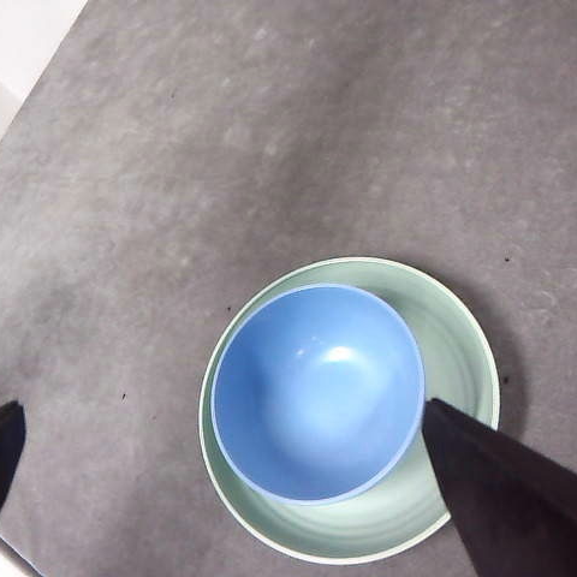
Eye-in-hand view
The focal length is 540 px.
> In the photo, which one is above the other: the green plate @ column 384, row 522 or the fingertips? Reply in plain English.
The fingertips appear above the green plate @ column 384, row 522 in the photo.
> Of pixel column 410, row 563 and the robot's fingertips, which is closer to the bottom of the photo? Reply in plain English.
Pixel column 410, row 563 is nearer the bottom of the photo than the robot's fingertips.
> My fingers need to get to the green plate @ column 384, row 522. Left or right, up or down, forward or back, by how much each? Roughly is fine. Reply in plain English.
95 millimeters to the right, 177 millimeters down and 149 millimeters forward in the hand's frame.
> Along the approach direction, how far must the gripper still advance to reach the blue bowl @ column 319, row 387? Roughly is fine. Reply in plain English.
Approximately 226 millimeters.
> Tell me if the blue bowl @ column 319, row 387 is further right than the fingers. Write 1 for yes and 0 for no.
1
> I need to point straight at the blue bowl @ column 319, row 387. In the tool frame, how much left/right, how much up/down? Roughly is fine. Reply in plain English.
The alignment correction needed for the blue bowl @ column 319, row 387 in the tool frame is 67 millimeters to the right and 132 millimeters down.
